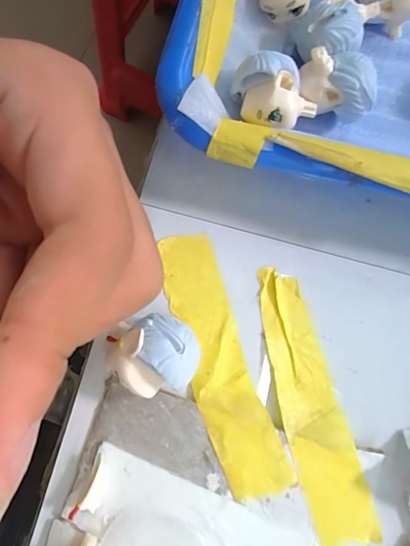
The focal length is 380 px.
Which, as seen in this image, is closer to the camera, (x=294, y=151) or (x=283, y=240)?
(x=294, y=151)

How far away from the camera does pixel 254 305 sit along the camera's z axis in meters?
0.138

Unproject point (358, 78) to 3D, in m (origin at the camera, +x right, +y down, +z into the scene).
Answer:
(0.050, -0.064, 0.119)

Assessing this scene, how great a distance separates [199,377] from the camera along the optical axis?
134 mm

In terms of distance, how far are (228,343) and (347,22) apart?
0.119 m

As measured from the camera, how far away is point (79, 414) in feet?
0.435

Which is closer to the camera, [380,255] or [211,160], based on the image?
[211,160]

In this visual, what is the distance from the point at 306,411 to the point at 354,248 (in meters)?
0.058

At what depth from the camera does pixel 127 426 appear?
13.0 cm

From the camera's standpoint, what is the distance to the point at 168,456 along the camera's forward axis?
0.423ft

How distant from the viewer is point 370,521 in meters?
0.132

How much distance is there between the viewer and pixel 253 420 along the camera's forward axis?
0.429ft

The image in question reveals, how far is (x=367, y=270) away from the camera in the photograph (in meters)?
0.142

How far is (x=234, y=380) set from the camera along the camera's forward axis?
0.135 m

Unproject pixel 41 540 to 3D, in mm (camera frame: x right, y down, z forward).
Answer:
(-50, 80, 128)

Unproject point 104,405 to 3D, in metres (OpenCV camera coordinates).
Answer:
(-0.033, 0.042, 0.131)

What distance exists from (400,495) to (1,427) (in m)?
0.127

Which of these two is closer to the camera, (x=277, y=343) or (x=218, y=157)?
(x=218, y=157)

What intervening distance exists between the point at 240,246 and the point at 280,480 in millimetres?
74

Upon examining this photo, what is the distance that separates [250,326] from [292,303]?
17mm

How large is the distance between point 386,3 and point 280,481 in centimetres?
16.9
